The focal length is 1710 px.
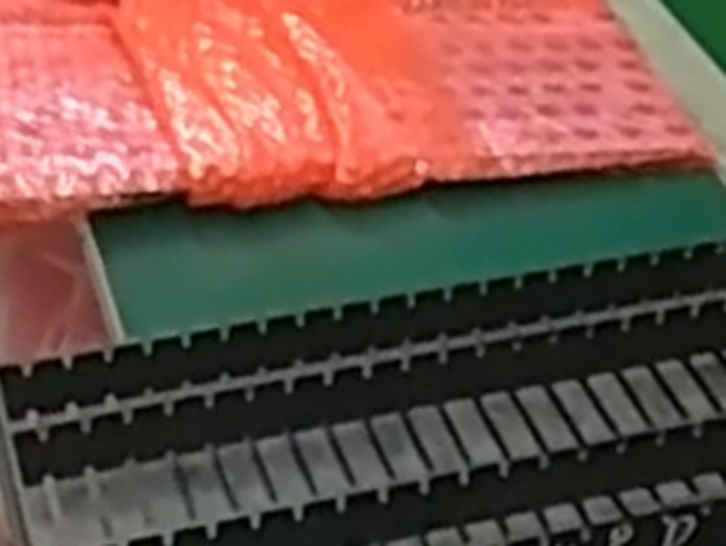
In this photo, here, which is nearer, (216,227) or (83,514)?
(83,514)

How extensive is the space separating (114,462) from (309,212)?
192mm

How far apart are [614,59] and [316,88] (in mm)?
180

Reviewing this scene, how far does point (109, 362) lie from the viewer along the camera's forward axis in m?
0.659

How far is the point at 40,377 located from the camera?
2.134 ft

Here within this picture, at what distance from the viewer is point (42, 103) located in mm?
771

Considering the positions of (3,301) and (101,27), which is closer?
(101,27)

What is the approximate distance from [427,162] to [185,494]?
223 millimetres

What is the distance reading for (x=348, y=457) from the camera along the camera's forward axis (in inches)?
25.72

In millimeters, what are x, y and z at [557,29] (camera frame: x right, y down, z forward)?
(101, -126, 891)

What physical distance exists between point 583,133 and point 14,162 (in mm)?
269

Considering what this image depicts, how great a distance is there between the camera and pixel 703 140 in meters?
0.832

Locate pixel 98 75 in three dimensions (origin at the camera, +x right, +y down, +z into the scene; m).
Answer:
(-0.124, -0.093, 0.796)

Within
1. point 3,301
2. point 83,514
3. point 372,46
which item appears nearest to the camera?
point 83,514

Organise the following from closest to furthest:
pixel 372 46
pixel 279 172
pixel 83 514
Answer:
pixel 83 514 → pixel 279 172 → pixel 372 46

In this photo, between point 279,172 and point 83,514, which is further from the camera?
point 279,172

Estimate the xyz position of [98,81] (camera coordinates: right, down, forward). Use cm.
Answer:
(-12.3, -8.9, 79.3)

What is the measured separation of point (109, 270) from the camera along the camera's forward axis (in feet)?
2.428

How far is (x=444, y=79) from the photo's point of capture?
0.848 metres

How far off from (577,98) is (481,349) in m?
0.211

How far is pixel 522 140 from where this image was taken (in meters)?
0.804

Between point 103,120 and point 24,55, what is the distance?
0.064m

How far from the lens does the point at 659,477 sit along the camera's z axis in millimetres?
657
